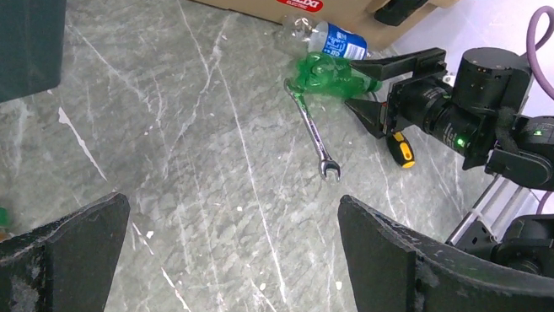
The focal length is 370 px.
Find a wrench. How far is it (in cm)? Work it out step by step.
Location: (328, 164)
Opposite edges: (285, 80), (329, 169)
Apparent size = sqrt((329 - 285)^2 + (169 - 80)^2) = 99 px
Physical size: about 15.3 cm
Depth = focal length * physical size / apparent size = 370 * 15.3 / 99 = 57.2 cm
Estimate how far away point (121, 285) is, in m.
0.364
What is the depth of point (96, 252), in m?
0.119
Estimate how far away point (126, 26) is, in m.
0.488
